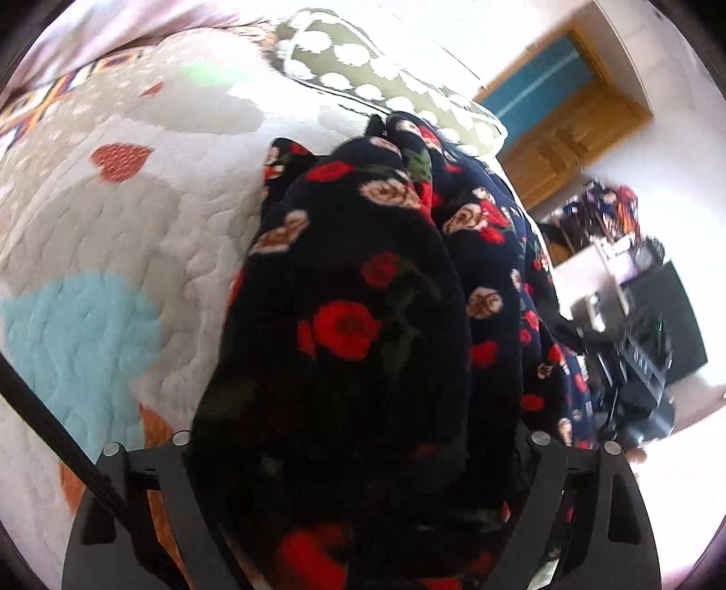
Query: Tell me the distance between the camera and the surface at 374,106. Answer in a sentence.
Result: The z-distance from the camera to the surface at 374,106 is 12.5 in.
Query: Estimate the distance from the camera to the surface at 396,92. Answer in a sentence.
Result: In this image, the depth of the surface at 396,92 is roughly 11.8 in.
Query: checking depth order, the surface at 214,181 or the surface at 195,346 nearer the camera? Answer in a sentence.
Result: Between the surface at 214,181 and the surface at 195,346, the one that comes first in depth is the surface at 195,346.
